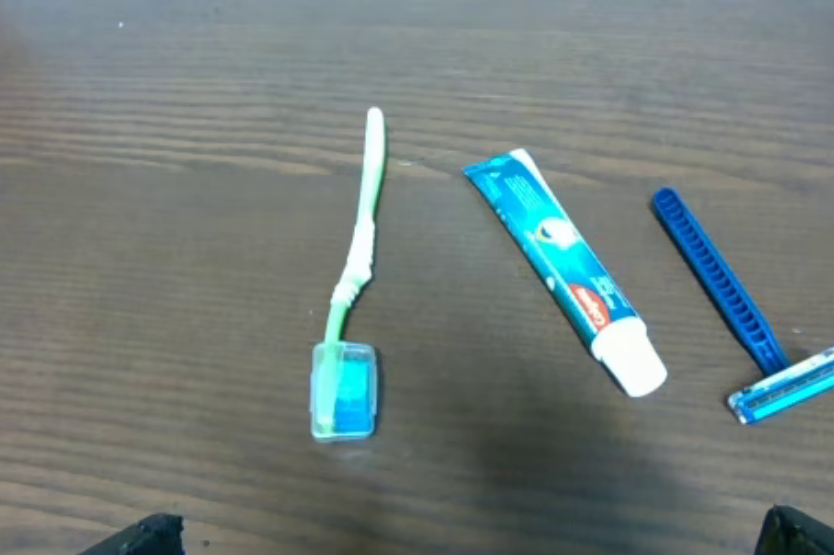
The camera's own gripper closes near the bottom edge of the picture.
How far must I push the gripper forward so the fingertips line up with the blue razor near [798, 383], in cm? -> roughly 11.4 cm
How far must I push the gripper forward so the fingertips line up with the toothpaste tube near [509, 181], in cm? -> roughly 20.1 cm
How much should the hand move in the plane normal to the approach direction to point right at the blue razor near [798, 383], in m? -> right: 0.124 m; down: 0.039 m
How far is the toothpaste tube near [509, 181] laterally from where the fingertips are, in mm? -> right: 24 mm
